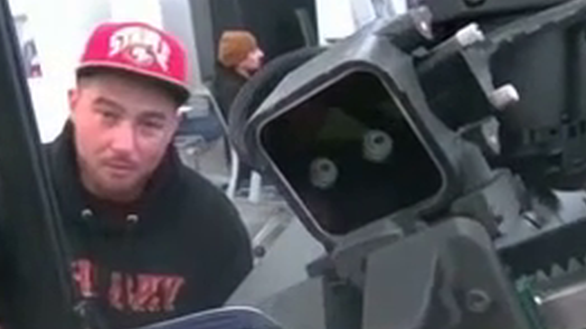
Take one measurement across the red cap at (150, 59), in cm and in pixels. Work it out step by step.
Actual size ≈ 12.9 cm
Endpoints: (87, 41), (186, 69)
Apparent size = √((186 − 87)² + (69 − 41)²) = 103 px
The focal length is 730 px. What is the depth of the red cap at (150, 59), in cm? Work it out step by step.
Distance = focal length × actual size ÷ apparent size = 730 × 12.9 ÷ 103 = 91.4 cm
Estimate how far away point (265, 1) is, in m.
4.41
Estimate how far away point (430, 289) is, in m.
0.16
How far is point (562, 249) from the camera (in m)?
0.17
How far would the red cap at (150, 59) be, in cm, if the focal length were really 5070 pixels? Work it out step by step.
Distance = focal length × actual size ÷ apparent size = 5070 × 12.9 ÷ 103 = 635.0 cm
